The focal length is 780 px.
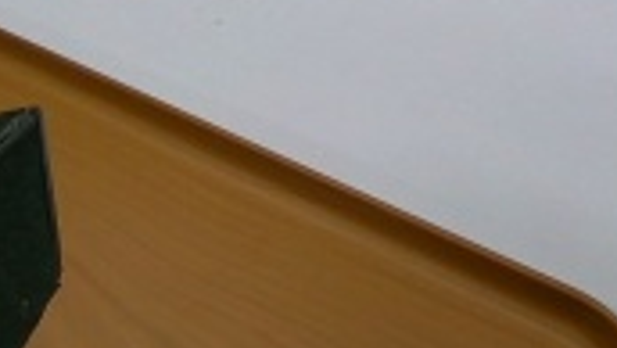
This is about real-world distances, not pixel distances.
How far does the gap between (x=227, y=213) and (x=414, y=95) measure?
92 millimetres

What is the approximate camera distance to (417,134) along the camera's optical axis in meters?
0.296

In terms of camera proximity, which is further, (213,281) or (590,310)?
(213,281)

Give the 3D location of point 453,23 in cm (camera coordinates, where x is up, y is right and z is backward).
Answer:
(6.8, 6.5, -34.2)

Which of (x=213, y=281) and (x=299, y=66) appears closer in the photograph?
(x=213, y=281)

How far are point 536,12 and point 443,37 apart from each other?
0.154ft

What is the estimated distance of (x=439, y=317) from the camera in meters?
0.238

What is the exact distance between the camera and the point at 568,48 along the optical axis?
325 mm

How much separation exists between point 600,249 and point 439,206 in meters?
0.054

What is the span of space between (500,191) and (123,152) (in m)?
0.139

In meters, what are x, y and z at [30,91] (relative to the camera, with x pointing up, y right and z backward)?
(0.035, -0.115, -0.326)

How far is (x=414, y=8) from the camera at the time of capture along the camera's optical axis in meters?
0.353

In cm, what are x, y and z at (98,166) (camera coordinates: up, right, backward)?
(0.3, -7.7, -29.2)

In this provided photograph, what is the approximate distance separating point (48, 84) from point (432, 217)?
16.9cm

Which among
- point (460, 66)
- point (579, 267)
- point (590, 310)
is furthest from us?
point (460, 66)

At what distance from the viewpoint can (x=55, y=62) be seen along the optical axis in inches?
12.76

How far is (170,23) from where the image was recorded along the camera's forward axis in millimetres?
356

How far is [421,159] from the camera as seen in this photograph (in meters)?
0.287

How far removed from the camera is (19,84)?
0.329 meters

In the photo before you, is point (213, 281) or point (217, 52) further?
point (217, 52)

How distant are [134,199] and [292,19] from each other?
0.395ft

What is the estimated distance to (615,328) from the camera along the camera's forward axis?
0.719ft

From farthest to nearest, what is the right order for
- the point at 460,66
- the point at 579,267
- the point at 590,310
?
the point at 460,66 > the point at 579,267 > the point at 590,310
